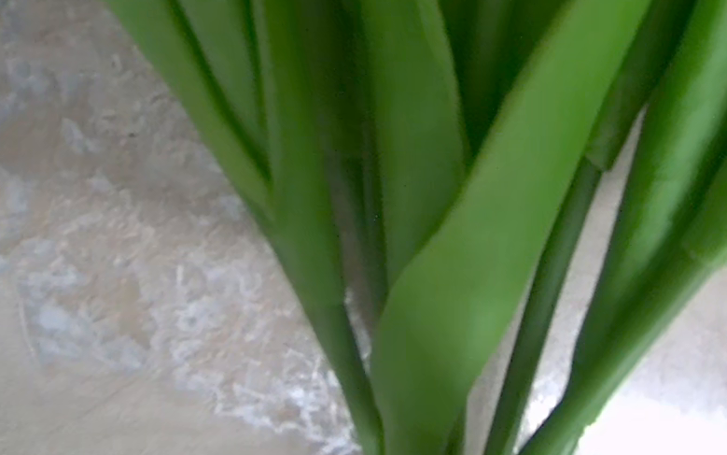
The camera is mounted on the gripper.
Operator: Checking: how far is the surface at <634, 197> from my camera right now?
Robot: 0.078 m
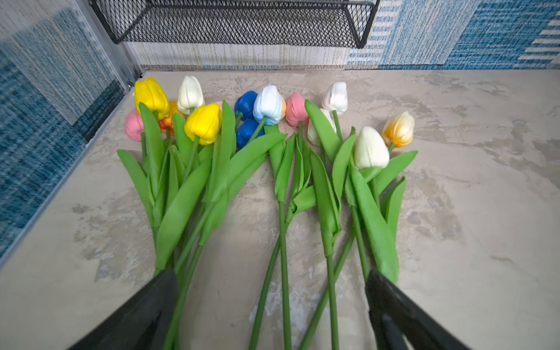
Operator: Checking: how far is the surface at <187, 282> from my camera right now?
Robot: 0.146 m
